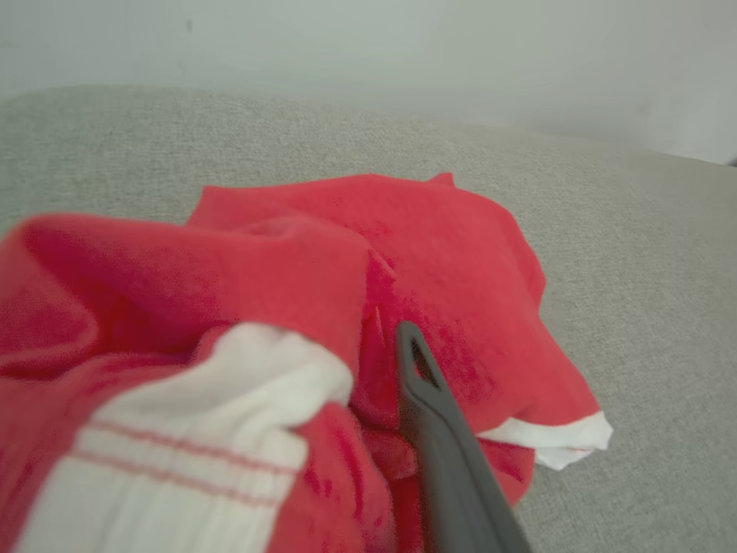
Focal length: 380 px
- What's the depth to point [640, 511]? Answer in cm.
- 12.7 centimetres.
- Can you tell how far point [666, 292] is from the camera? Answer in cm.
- 19.6 centimetres.
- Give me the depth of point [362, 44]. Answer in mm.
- 416 millimetres.
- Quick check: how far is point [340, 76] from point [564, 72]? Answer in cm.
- 28.2 centimetres.
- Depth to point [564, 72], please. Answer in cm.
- 48.4 centimetres.
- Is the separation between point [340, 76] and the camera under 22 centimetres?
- No.
